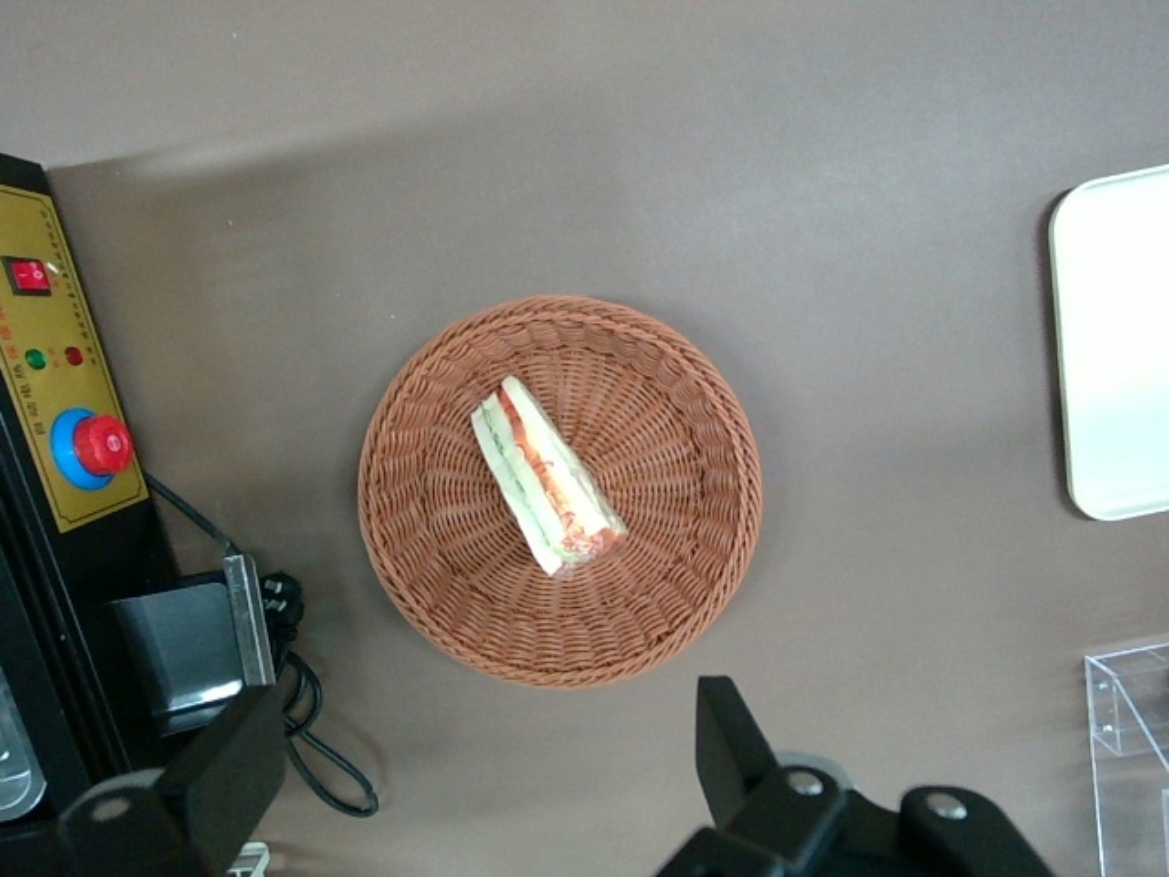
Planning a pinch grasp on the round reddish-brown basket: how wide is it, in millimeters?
292 millimeters

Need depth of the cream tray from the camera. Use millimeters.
544 millimeters

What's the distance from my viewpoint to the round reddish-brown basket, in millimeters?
562 millimeters

